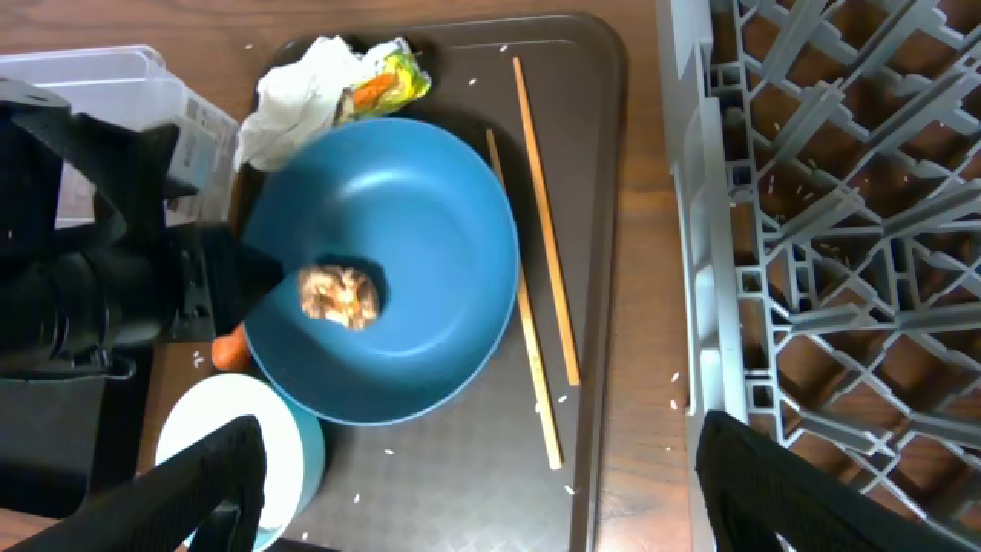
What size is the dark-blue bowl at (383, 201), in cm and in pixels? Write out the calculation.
Physical span ≈ 21.0 cm
Opposite edges: (379, 120), (384, 423)
Apparent span = √((384 − 379)² + (423 − 120)²) = 303 px
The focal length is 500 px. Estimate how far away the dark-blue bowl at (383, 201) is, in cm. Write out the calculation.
Depth = focal length × physical span / apparent span = 500 × 21.0 / 303 = 34.7 cm
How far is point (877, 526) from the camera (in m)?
0.062
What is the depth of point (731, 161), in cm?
30.4
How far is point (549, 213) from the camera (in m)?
0.345
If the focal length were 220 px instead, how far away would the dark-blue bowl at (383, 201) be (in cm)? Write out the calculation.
Depth = focal length × physical span / apparent span = 220 × 21.0 / 303 = 15.2 cm
